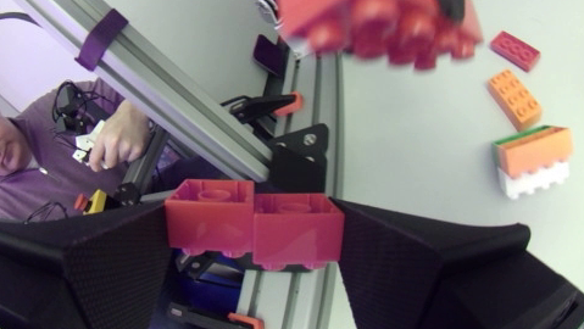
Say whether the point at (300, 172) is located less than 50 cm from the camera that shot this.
yes
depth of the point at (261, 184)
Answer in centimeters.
22.9 cm
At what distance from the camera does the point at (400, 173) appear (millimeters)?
265 mm
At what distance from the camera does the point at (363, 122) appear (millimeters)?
326 mm
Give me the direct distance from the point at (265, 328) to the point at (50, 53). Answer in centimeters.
197.2 cm
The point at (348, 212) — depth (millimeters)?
102 mm
